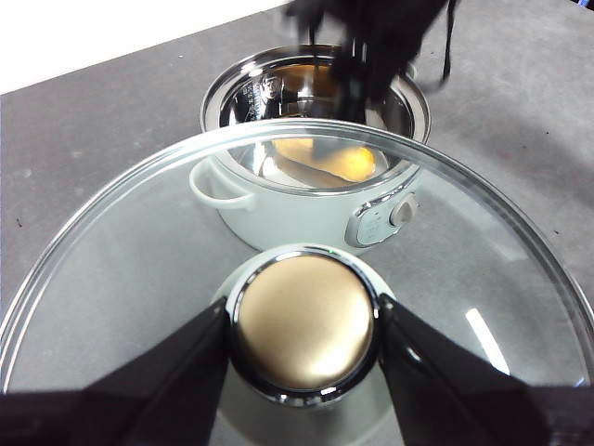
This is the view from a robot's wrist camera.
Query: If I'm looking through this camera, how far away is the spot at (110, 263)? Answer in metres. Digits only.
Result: 0.496
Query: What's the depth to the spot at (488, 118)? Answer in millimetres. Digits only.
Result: 641
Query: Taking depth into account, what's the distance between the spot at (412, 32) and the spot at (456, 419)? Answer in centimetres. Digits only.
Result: 35.2
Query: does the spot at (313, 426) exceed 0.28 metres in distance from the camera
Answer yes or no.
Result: no
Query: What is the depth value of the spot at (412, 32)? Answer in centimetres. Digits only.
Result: 36.1
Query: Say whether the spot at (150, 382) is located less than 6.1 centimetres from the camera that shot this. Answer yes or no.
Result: no
